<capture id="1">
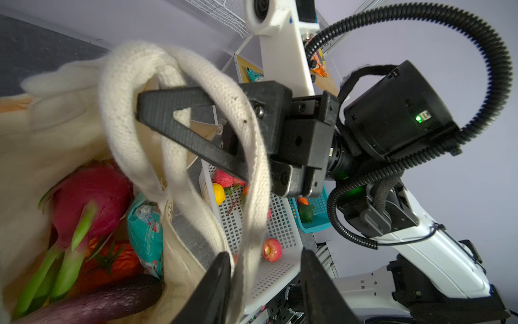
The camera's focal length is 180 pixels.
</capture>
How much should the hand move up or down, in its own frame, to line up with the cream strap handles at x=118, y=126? 2.4 inches up
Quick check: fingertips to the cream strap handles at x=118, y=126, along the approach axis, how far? Approx. 0.9 inches
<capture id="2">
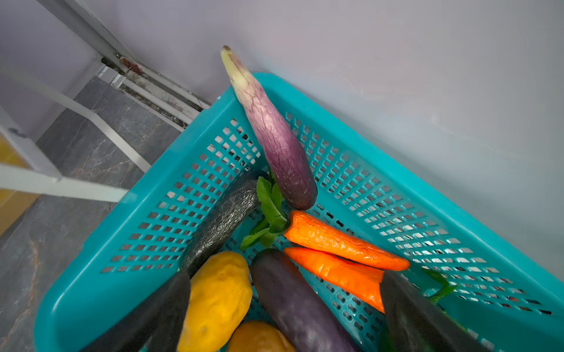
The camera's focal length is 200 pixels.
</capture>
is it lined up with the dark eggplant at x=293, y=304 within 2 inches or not Nope
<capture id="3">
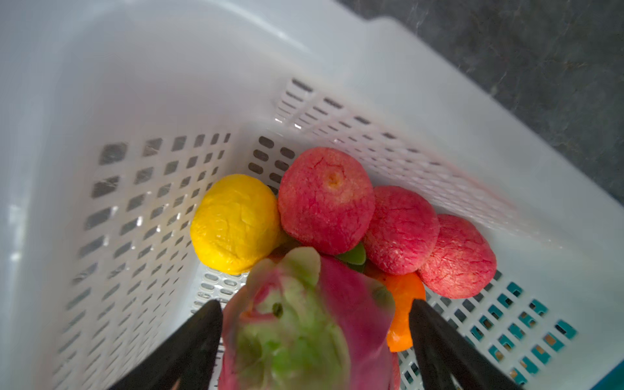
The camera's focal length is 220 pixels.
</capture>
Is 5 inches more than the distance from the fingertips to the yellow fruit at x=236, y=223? Yep
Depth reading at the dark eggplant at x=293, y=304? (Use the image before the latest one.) Approx. 7.4 inches
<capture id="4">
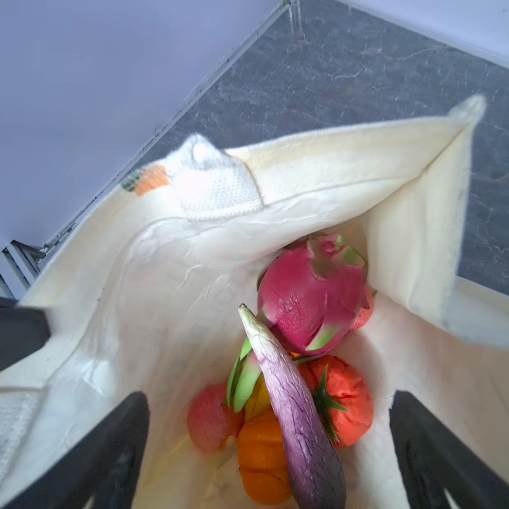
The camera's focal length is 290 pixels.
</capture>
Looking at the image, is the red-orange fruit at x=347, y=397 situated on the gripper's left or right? Right
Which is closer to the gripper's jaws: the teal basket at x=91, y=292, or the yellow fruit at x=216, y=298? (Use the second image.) The yellow fruit
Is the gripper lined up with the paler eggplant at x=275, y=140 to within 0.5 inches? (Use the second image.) Nope
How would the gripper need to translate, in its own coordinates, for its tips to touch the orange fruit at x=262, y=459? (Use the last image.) 0.1 inches to the left, 6.7 inches down, 3.0 inches forward
